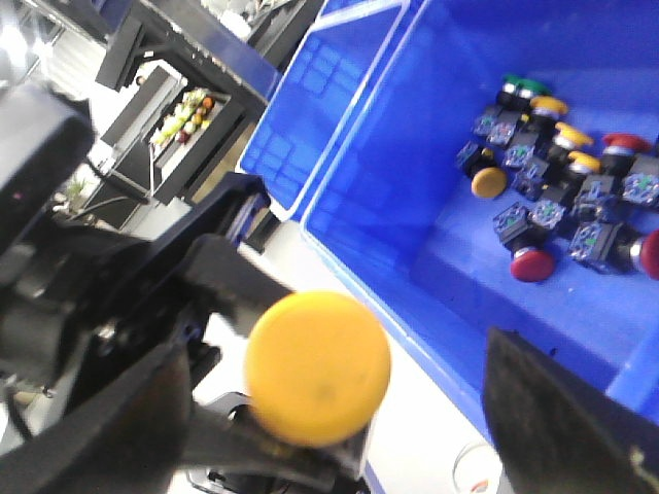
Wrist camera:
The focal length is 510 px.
What is the depth gap between the gripper fingertips and the yellow button at (316, 359), along the approach direction only? Reply in plain English.
10 mm from the fingertips.
I need to line up with the red button at (536, 265). How far sideways? Reply in plain English.
I'd say 186 mm to the right.
Would the hand remain short of the red button at (536, 265) following a 200 mm forward move along its axis?
yes
